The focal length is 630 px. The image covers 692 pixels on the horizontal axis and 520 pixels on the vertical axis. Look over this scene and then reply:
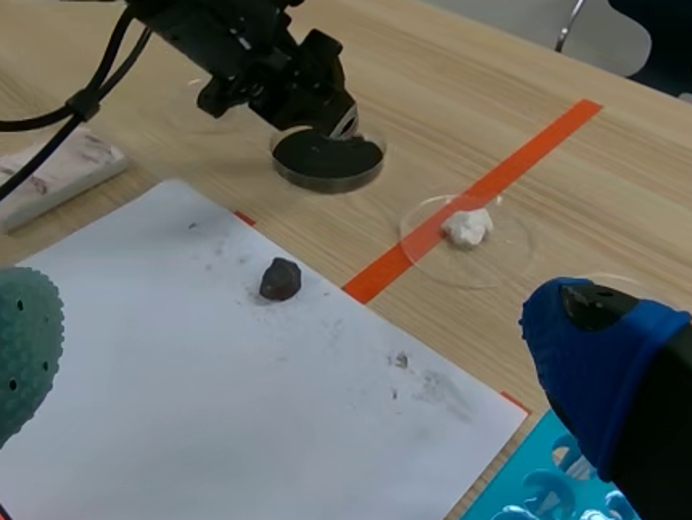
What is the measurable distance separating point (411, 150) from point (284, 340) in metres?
0.214

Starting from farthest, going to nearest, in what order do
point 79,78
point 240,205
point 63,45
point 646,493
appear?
point 63,45, point 79,78, point 240,205, point 646,493

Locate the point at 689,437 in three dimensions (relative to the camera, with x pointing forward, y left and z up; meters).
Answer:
(0.080, -0.045, -0.023)

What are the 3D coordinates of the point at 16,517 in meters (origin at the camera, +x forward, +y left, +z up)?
(0.292, 0.155, -0.122)

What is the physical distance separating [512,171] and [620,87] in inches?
7.31

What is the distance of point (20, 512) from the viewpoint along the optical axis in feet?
0.964

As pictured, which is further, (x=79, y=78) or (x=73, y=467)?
(x=79, y=78)

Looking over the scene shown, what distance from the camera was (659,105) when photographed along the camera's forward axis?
1.879ft

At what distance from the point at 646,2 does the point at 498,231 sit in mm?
857

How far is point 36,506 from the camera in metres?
0.297

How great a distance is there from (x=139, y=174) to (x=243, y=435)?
24.1 centimetres

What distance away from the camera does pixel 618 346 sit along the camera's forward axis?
92mm

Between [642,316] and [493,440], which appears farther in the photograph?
[493,440]

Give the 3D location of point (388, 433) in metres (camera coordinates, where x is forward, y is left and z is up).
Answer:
(0.328, -0.022, -0.092)

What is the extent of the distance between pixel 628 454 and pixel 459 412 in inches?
9.90

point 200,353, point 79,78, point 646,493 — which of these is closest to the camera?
point 646,493

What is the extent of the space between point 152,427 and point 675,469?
0.291 m

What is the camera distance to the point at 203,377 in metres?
0.351

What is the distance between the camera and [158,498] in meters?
0.300

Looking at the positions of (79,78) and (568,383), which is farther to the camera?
(79,78)

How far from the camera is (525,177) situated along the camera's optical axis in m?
0.490

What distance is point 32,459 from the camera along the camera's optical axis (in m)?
0.313

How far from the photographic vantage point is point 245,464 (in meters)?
0.314
